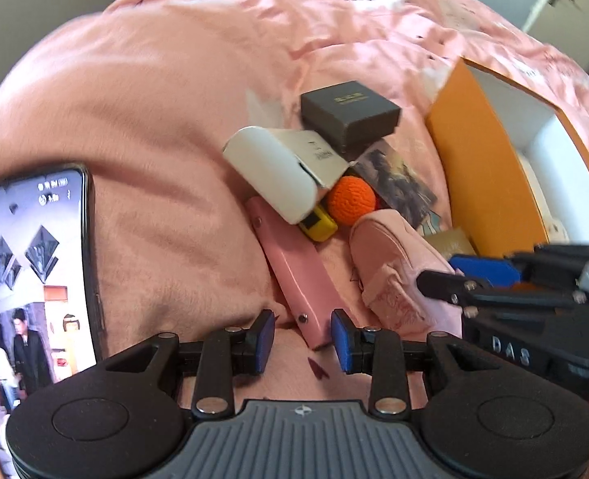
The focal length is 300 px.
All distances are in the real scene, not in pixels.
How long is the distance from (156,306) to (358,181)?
0.199 meters

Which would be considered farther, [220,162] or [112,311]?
[220,162]

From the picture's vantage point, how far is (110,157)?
117 millimetres

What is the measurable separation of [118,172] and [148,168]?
0.053 feet

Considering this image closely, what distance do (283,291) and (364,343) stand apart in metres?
0.081

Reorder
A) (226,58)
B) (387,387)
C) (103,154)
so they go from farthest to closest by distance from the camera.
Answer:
(226,58)
(103,154)
(387,387)

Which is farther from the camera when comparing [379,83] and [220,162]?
[379,83]

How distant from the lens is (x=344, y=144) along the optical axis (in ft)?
0.884

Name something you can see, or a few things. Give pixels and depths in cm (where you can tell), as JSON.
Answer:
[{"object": "phone", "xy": [29, 266]}, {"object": "pouch", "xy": [391, 266], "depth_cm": 20.3}, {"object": "flat pink case", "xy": [293, 270], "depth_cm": 18.5}]

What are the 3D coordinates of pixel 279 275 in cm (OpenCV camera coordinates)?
(-0.9, 2.2, 18.4)

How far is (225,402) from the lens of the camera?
61 millimetres

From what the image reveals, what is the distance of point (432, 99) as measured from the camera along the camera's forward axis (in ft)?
1.243

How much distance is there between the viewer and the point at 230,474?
0.040 m

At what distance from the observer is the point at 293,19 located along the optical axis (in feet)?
1.165

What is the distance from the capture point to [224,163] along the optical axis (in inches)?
7.12

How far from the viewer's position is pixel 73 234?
0.097 m

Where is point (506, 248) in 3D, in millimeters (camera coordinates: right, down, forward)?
(182, 7, 217)

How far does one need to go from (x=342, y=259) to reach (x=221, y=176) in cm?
13.0
